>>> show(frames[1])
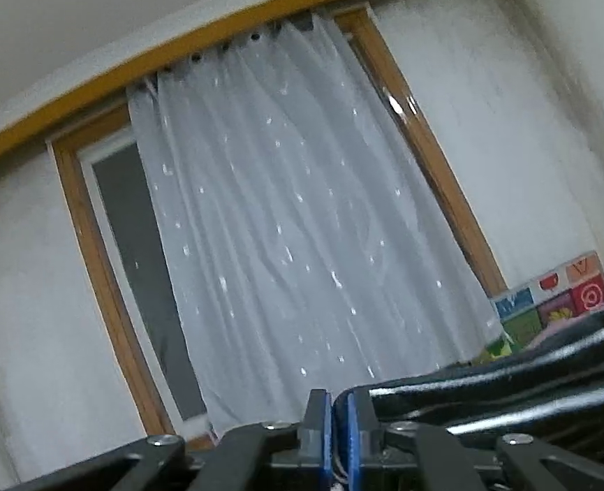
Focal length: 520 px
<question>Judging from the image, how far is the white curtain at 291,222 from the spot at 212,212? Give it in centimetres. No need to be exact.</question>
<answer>32</answer>
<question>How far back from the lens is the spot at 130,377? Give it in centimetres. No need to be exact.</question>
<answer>197</answer>
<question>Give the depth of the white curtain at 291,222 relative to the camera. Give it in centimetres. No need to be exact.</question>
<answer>198</answer>
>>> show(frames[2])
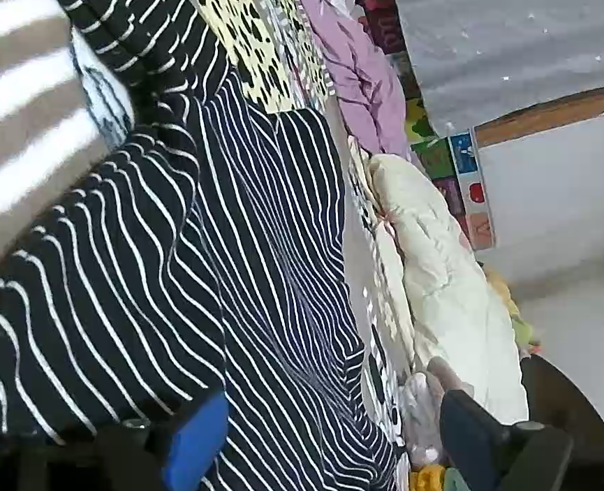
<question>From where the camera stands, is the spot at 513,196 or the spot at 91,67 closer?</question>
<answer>spot at 91,67</answer>
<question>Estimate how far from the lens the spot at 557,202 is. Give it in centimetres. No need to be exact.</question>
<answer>196</answer>
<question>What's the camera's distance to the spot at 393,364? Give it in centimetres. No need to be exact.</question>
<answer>84</answer>
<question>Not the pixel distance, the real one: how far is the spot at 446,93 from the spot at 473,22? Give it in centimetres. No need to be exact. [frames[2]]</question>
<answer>27</answer>
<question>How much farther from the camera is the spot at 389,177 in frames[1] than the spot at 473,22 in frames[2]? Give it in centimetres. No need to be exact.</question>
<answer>34</answer>
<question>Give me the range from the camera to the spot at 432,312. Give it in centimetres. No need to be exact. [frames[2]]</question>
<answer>113</answer>
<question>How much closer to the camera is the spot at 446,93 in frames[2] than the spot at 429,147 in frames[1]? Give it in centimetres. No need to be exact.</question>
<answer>37</answer>
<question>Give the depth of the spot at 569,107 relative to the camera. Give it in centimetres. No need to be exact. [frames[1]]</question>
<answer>206</answer>
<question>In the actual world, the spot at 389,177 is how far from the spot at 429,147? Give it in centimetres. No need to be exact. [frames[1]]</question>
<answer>27</answer>
